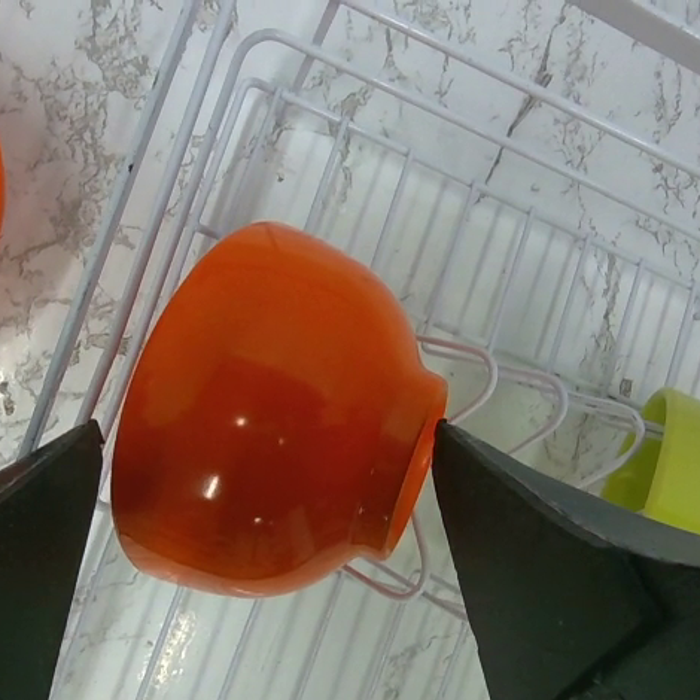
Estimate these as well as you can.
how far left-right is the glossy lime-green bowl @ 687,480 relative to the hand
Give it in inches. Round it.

That's 5 in to the right.

